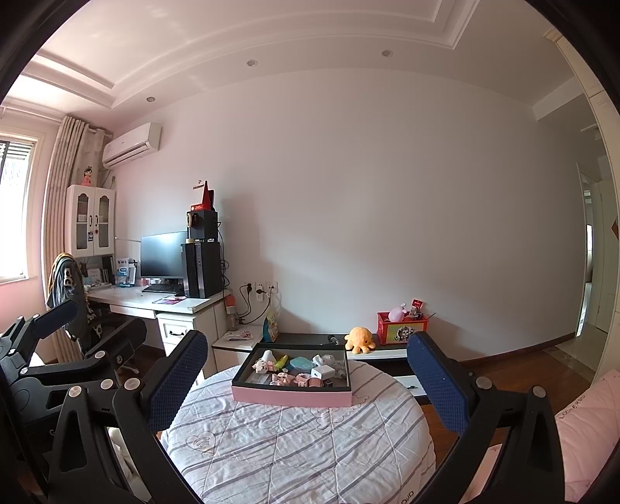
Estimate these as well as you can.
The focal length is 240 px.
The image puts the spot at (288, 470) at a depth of 1ft.
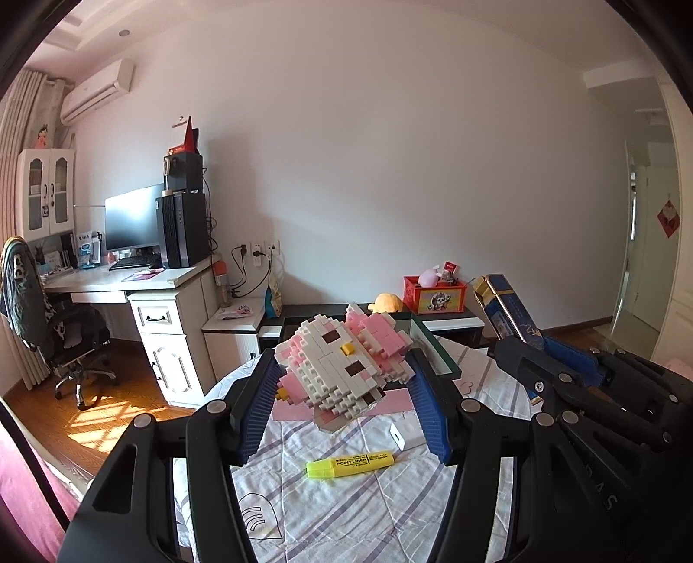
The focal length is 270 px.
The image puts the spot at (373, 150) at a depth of 4ft.
